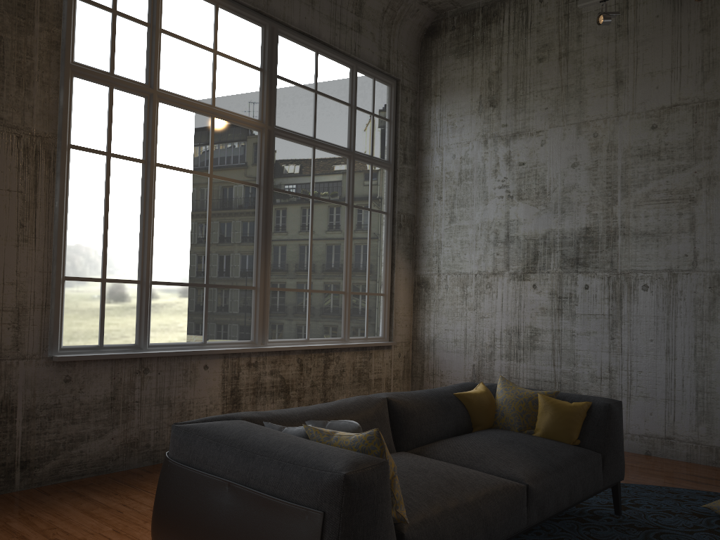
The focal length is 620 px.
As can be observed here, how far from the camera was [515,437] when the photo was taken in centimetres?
403

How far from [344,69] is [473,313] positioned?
3.30 meters

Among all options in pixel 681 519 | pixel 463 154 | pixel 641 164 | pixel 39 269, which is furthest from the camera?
pixel 463 154

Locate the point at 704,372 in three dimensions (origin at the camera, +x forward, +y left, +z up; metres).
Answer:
(5.99, -3.31, -0.79)

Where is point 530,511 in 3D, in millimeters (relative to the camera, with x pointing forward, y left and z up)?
(3334, -912, -1185)

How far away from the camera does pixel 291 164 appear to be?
21.9 feet

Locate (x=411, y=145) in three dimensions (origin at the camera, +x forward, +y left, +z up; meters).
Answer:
(8.22, -0.68, 1.90)

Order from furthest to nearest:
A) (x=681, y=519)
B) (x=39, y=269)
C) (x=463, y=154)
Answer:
(x=463, y=154), (x=39, y=269), (x=681, y=519)

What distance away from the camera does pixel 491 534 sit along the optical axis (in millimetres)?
3015

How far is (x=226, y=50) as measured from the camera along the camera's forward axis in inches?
237

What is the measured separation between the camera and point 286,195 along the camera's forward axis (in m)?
6.62

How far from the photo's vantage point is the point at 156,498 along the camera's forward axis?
120 inches

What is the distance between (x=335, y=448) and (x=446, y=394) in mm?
2024

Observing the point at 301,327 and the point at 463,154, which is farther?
the point at 463,154

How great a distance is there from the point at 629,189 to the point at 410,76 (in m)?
3.24

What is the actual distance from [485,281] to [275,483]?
5469mm

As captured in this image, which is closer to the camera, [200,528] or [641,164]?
[200,528]

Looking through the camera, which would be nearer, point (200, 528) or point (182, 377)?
point (200, 528)

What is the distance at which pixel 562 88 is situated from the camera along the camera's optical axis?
276 inches

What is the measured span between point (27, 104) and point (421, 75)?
5.17 meters

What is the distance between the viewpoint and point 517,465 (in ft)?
11.7

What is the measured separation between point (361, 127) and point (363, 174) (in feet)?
1.83

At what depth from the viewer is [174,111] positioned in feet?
18.3
